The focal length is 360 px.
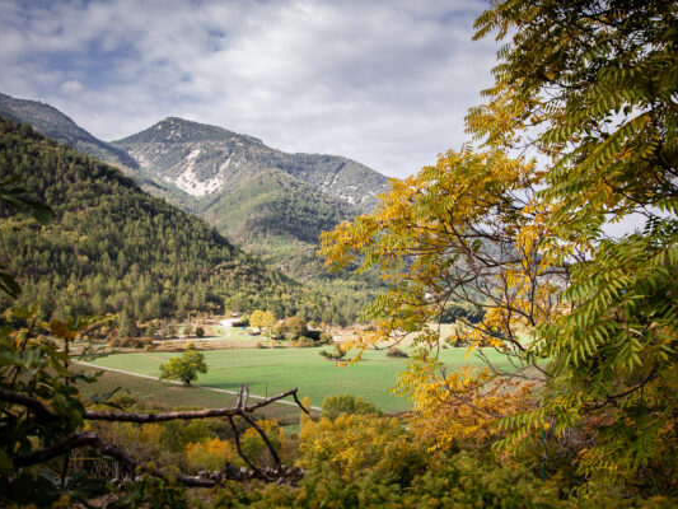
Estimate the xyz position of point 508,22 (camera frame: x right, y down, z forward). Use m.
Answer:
(2.42, -3.32, 5.17)

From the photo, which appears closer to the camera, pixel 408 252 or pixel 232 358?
pixel 408 252

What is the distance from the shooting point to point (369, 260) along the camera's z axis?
19.6ft

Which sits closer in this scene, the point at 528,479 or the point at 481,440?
the point at 528,479

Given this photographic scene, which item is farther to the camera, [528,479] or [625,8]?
[625,8]

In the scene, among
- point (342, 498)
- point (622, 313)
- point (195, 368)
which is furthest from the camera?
point (195, 368)

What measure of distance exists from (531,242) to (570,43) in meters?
2.85

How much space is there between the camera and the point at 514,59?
204 inches

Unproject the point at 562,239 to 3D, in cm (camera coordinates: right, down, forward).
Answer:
(288, -19, 464)

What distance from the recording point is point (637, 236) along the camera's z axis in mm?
3460

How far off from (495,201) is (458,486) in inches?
192

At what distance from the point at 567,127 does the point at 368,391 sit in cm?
5499

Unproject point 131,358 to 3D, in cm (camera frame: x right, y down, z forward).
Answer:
(-4036, 2021, 6978)

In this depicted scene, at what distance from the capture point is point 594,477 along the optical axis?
5.05 metres

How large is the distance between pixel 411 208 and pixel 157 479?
16.9 feet

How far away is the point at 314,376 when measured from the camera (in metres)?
63.5

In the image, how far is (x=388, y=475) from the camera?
2.85 meters

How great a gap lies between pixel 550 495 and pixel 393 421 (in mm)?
17973

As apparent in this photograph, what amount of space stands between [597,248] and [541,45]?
9.48 feet

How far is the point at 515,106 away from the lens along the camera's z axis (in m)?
5.62

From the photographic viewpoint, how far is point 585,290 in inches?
124

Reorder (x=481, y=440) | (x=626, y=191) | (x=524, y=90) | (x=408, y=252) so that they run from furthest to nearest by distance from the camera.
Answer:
1. (x=481, y=440)
2. (x=408, y=252)
3. (x=524, y=90)
4. (x=626, y=191)

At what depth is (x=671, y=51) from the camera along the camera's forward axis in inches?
141
